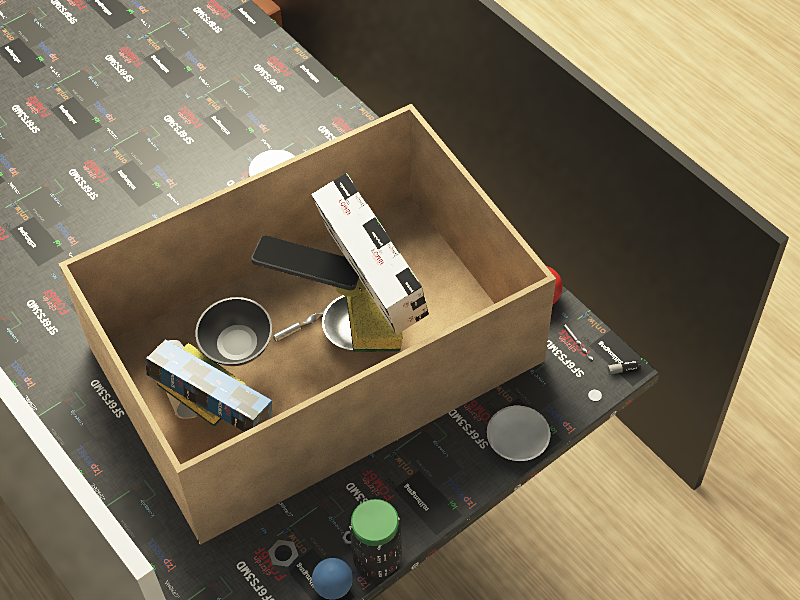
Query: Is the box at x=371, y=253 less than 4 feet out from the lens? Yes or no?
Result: No
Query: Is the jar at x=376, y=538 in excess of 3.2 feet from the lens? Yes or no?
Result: Yes
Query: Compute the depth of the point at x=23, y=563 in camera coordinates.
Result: 8.7 feet
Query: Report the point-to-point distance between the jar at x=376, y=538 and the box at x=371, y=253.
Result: 1.3 feet
